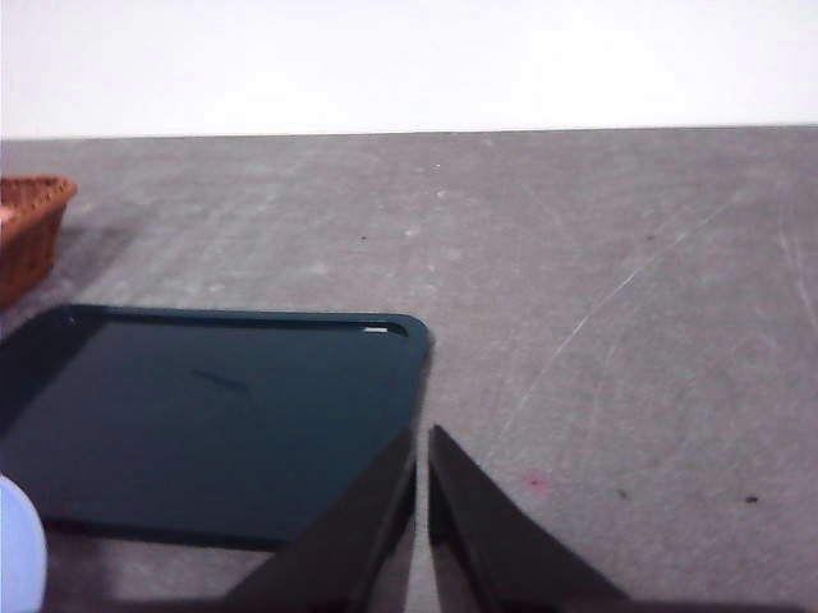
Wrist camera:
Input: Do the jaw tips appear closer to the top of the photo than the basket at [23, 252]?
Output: no
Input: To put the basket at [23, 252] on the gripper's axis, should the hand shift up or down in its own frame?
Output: down
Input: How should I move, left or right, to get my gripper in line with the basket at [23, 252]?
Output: left
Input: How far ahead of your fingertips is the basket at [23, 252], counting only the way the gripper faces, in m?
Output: 0.289 m
